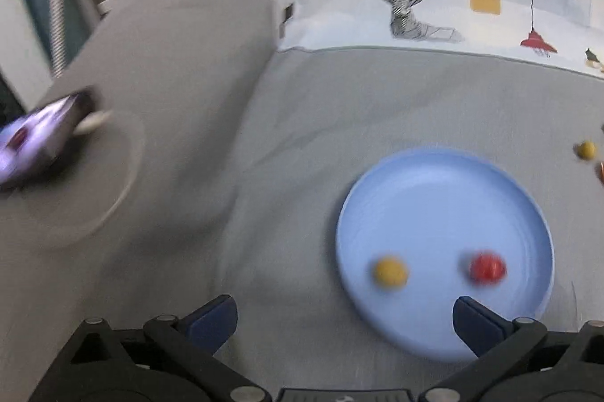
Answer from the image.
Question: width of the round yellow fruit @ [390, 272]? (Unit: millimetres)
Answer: Maybe 30 mm.

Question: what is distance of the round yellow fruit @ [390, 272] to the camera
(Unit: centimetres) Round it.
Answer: Close to 26 cm.

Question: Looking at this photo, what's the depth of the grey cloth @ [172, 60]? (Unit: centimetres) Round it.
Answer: Looks like 22 cm.

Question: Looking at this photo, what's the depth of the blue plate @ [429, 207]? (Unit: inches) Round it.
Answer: Roughly 12 in from the viewpoint.

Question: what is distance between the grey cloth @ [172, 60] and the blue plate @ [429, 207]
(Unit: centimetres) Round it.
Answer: Estimated: 27 cm.

